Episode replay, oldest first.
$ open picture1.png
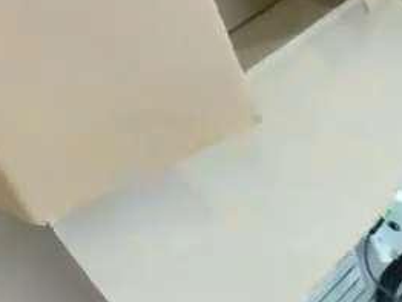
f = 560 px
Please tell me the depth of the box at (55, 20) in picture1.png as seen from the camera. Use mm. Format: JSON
{"answer_mm": 237}
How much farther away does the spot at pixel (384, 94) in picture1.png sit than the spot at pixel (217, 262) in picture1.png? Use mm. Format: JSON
{"answer_mm": 92}
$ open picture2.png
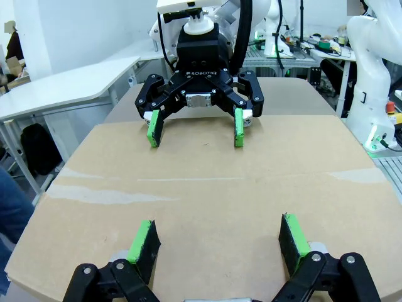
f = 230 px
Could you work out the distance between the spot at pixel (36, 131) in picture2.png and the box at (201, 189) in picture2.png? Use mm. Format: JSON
{"answer_mm": 2123}
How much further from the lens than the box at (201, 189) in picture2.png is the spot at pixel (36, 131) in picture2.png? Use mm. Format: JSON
{"answer_mm": 1495}
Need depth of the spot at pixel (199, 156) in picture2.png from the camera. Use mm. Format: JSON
{"answer_mm": 231}
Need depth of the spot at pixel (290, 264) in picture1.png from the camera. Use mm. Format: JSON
{"answer_mm": 334}
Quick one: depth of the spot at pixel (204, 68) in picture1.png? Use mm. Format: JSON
{"answer_mm": 259}
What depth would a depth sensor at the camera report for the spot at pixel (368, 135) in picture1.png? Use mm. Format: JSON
{"answer_mm": 388}
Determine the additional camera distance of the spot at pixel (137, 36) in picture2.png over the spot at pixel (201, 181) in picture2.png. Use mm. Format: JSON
{"answer_mm": 2464}
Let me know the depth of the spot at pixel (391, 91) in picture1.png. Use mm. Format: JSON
{"answer_mm": 410}
